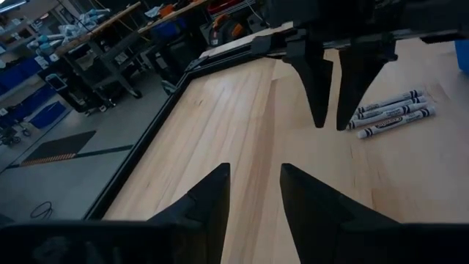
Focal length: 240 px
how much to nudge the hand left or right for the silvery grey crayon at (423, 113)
197 millimetres right

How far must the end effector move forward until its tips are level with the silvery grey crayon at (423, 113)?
156 millimetres

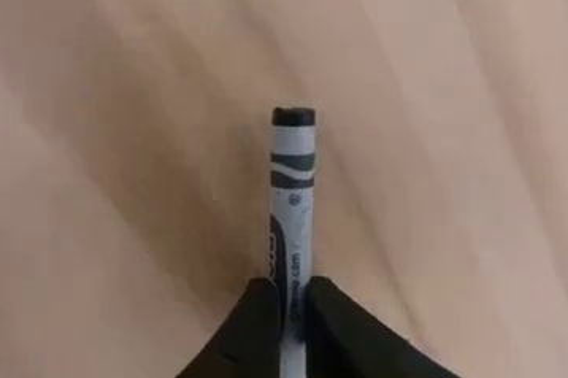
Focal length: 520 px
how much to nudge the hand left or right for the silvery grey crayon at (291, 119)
3 millimetres left

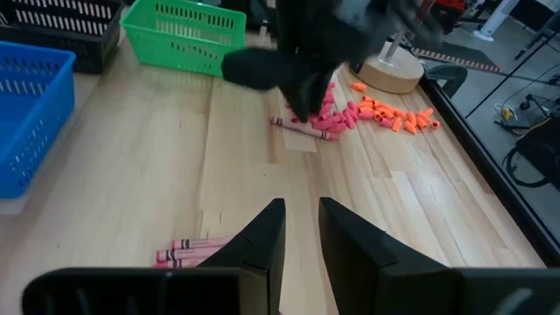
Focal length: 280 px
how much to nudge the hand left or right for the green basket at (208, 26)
126 millimetres left

